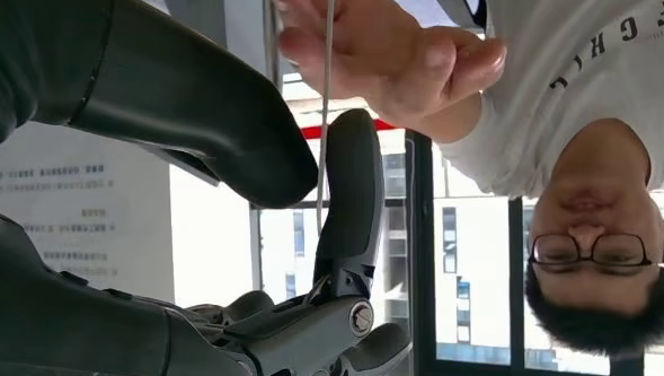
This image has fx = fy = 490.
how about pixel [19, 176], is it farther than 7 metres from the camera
No

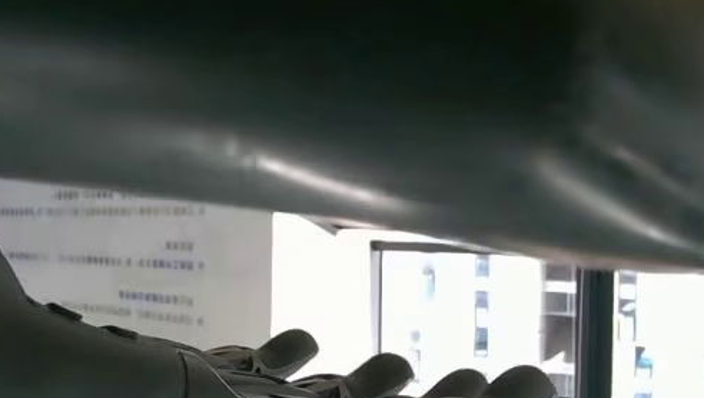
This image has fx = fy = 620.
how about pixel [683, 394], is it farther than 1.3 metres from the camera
Yes

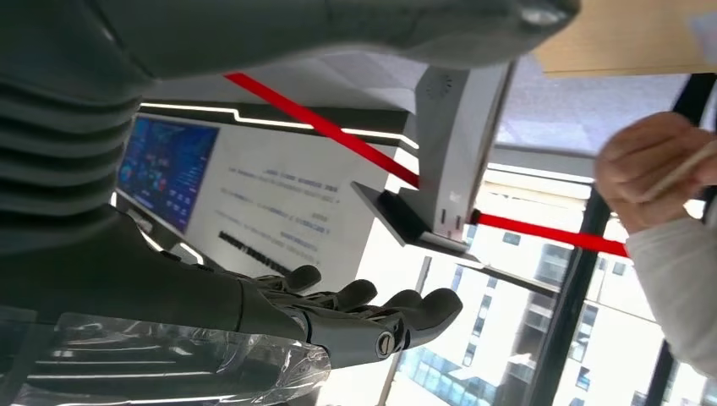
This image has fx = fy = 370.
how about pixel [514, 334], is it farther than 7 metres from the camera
No

